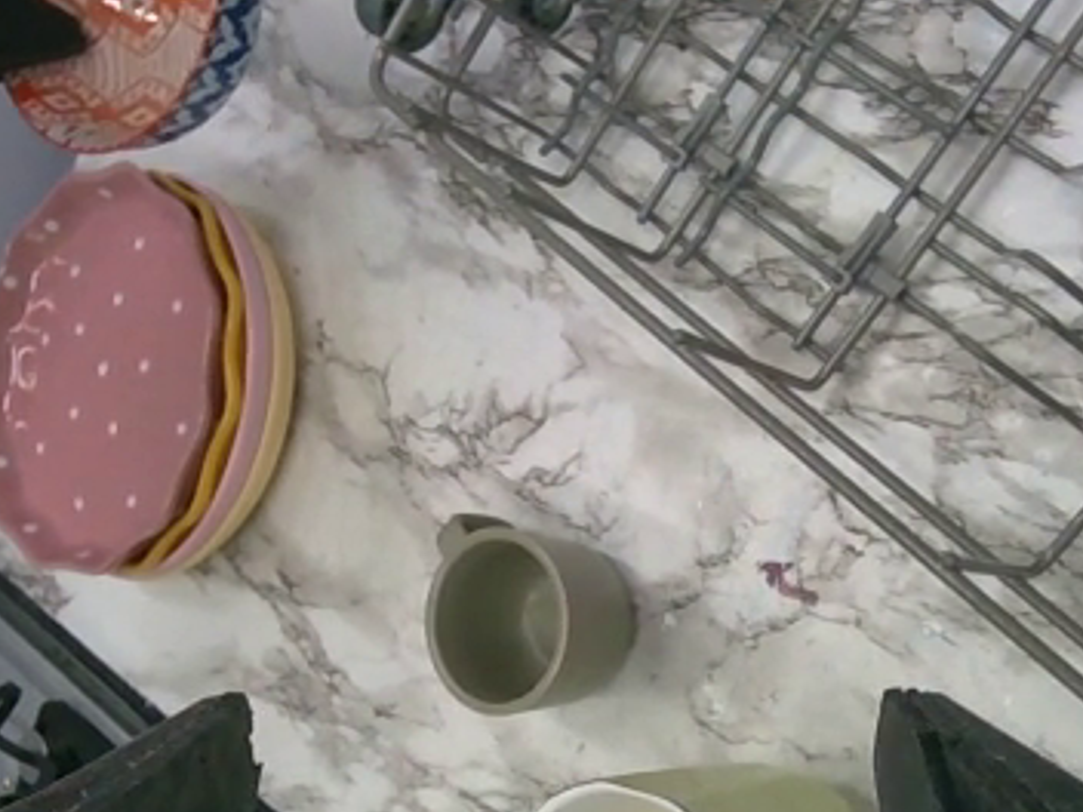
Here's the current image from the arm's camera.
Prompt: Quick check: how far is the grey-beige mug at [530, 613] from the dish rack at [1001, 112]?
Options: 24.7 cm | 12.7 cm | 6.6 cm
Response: 24.7 cm

